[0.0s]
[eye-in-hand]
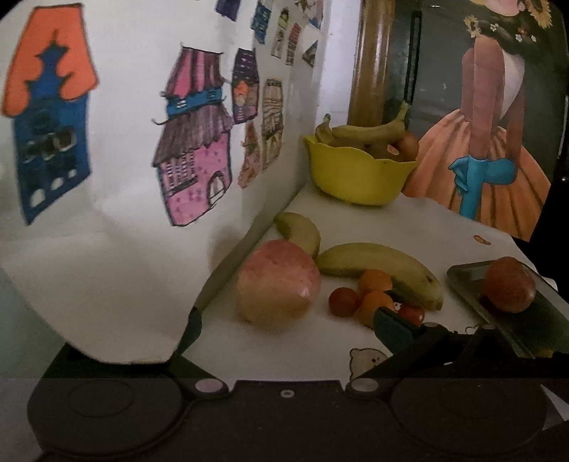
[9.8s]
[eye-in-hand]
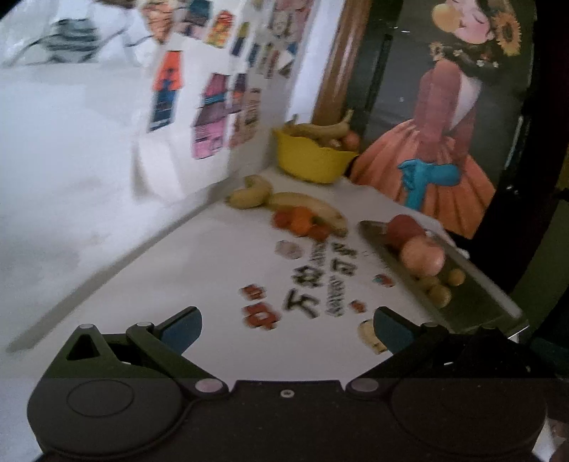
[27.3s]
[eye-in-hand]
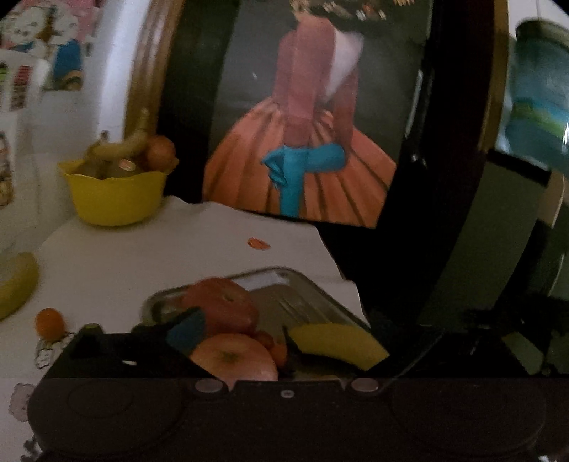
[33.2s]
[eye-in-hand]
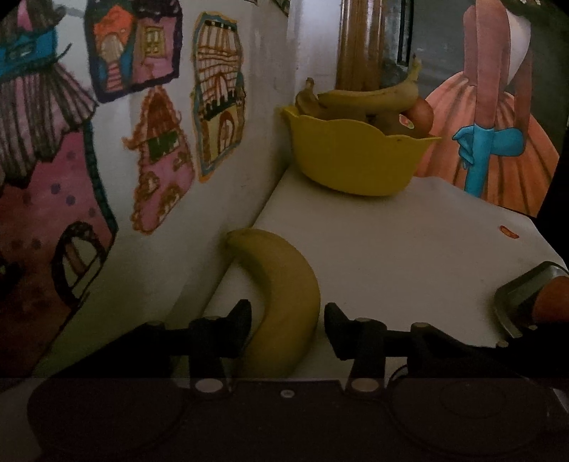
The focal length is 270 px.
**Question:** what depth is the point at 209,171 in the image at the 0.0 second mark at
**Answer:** 17.3 cm

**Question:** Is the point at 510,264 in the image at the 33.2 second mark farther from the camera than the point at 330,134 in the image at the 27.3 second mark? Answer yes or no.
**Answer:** no

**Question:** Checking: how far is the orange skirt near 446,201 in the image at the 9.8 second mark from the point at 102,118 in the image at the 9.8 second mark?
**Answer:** 108.8 cm

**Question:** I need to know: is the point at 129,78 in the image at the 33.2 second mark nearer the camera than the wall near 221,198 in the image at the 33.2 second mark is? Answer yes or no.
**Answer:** yes

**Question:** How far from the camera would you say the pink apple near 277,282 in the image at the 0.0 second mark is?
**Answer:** 16.5 cm

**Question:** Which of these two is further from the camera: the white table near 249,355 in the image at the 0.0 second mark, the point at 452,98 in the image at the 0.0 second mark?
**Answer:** the point at 452,98 in the image at the 0.0 second mark

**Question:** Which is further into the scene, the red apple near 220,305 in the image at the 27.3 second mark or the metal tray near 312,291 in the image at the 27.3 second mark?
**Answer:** the metal tray

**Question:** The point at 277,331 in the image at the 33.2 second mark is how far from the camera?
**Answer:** 13.5 cm

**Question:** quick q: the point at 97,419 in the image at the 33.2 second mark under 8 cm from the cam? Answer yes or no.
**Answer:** yes

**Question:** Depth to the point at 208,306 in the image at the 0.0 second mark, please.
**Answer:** 20.7 cm

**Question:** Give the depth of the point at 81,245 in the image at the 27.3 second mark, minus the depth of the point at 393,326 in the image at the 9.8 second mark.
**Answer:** 19.7 cm

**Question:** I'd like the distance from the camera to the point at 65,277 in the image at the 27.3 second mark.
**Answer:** 24.8 cm

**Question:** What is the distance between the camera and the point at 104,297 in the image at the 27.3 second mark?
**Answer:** 24.8 cm

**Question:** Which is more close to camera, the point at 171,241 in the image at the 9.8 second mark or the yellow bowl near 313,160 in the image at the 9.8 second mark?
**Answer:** the point at 171,241 in the image at the 9.8 second mark

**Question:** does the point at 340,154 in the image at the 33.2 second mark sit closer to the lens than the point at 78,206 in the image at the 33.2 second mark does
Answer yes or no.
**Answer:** no

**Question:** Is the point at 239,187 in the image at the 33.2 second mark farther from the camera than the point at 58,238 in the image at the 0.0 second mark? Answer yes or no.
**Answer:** yes

